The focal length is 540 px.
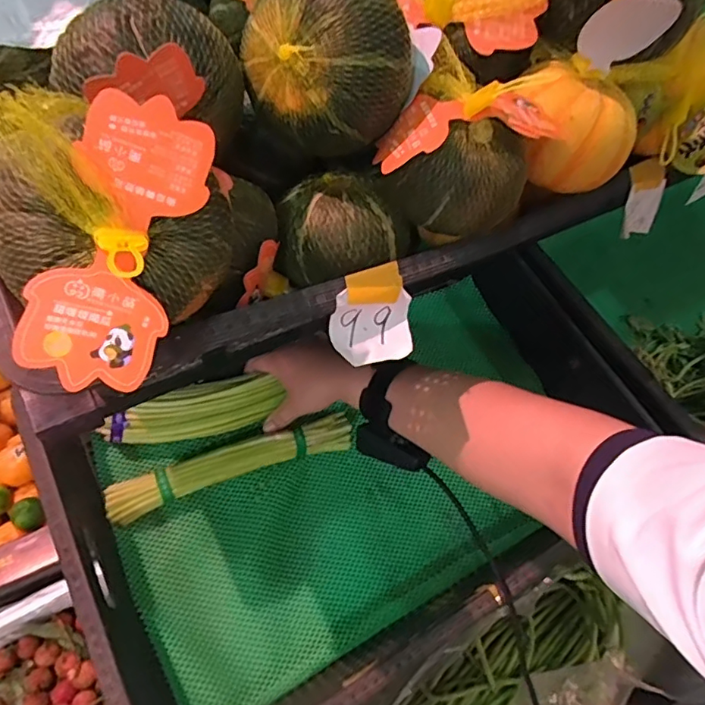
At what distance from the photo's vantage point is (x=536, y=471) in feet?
1.205

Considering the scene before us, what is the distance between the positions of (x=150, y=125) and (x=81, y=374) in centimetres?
11.8

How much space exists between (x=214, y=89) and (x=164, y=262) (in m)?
0.128

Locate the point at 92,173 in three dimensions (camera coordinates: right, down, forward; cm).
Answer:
(-11.5, -7.9, 23.7)

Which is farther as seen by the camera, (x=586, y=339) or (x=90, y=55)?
(x=586, y=339)

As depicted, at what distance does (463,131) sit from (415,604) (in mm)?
443

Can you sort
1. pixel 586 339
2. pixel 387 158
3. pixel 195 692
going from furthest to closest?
pixel 586 339 > pixel 195 692 > pixel 387 158

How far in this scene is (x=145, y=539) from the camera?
531 mm

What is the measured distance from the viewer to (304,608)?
52.9 cm

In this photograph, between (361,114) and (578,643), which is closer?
(361,114)

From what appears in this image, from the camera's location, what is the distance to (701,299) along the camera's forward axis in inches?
43.08

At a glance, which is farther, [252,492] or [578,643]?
[578,643]

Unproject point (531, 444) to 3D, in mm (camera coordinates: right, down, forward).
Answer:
(122, 63, 366)

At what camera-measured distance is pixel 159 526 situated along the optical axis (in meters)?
0.540

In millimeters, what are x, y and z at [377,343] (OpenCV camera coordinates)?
(17, -6, 355)

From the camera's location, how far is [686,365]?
75.8 cm

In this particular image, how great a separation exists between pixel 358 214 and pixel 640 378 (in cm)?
45.5

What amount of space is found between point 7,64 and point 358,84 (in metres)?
0.264

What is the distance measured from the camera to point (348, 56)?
30.1 cm

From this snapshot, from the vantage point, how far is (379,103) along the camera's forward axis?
0.320m

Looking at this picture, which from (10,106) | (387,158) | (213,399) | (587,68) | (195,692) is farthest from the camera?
(213,399)

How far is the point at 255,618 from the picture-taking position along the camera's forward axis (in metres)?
0.512

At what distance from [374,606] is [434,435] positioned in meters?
0.216
